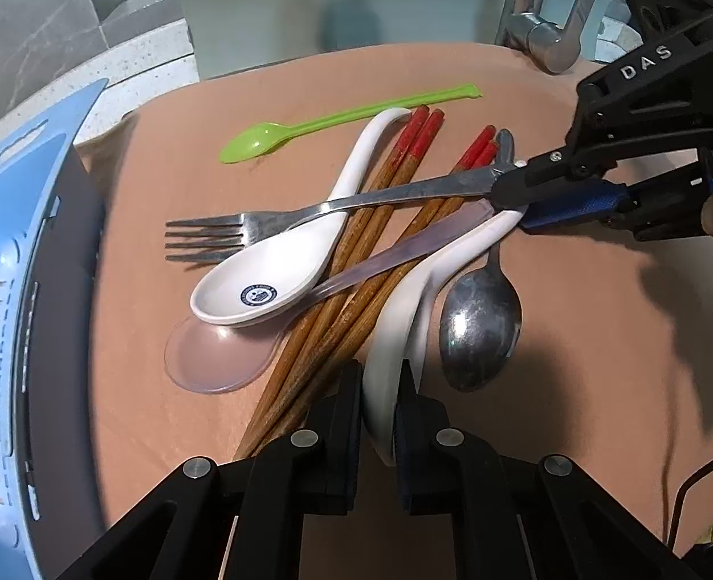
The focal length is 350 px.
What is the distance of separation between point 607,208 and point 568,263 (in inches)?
1.40

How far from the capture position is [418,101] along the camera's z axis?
200 mm

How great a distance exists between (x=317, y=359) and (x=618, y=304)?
0.148 meters

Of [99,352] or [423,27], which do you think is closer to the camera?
[99,352]

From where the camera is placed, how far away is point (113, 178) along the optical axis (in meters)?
0.195

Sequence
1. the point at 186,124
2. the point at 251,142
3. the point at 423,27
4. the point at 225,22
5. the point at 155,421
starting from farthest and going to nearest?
the point at 423,27 → the point at 225,22 → the point at 186,124 → the point at 251,142 → the point at 155,421

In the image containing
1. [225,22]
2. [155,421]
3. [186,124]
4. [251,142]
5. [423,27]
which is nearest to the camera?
[155,421]

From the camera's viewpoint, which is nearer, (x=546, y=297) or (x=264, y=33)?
(x=546, y=297)

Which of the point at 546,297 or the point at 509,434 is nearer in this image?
the point at 509,434

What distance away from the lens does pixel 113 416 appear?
0.428 ft

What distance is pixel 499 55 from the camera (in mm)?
239

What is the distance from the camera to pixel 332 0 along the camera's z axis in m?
0.240

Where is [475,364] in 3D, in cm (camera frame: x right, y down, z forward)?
(4.7, 3.0, 13.2)

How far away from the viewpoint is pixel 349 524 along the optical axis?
0.364 feet

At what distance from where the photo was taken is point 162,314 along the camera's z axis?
0.492ft

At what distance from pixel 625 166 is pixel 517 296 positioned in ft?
0.503

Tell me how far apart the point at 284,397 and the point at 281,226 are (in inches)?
3.06

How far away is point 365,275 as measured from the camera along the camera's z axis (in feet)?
0.474

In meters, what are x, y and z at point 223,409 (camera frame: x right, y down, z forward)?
(-0.055, 0.049, 0.131)

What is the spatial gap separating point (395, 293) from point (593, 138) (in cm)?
9.7

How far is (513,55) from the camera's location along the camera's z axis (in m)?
0.242

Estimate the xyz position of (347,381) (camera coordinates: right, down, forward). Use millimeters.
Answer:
(-3, 28, 106)

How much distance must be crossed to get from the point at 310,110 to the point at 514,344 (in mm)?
180
